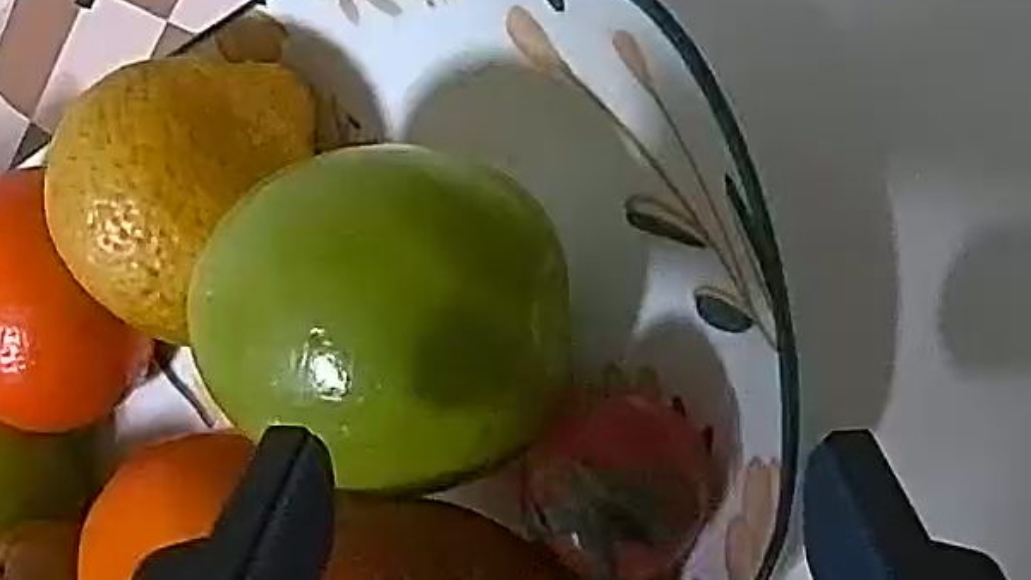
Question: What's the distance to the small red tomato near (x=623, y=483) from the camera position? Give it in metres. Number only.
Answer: 0.144

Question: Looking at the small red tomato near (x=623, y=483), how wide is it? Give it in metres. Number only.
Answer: 0.027

